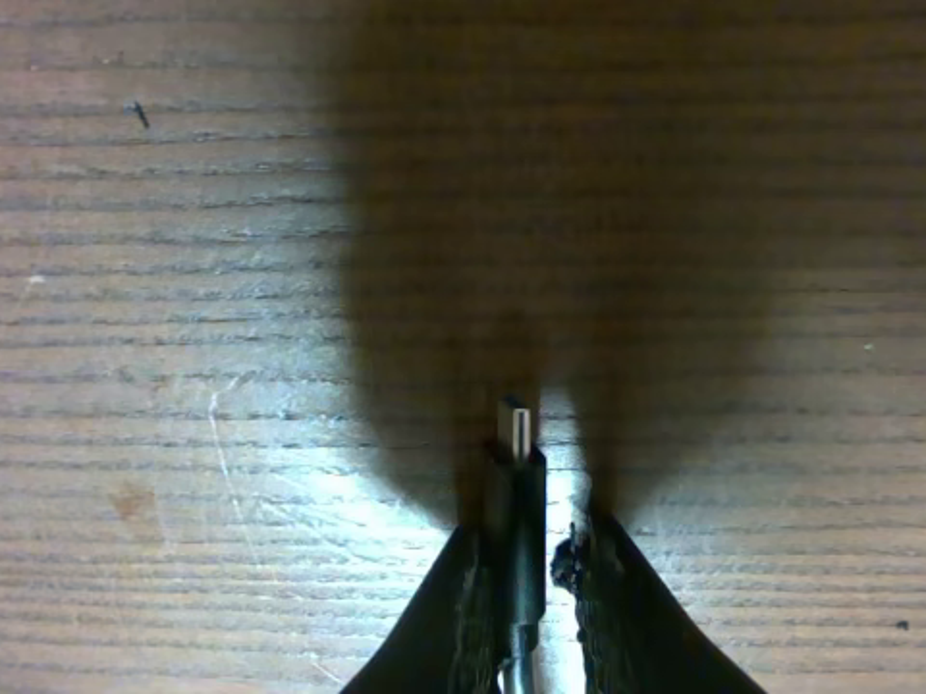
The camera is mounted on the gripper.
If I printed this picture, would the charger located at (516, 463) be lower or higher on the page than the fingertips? higher
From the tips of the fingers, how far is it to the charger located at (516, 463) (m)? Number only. 0.020
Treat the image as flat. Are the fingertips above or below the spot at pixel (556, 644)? above
